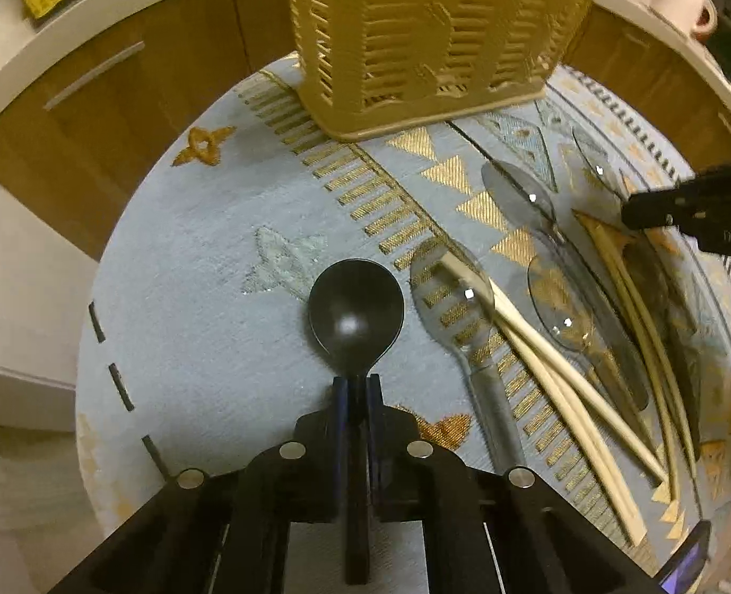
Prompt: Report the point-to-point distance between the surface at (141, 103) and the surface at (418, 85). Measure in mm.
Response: 347

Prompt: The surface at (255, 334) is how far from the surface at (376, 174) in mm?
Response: 100

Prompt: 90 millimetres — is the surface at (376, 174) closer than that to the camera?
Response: No.

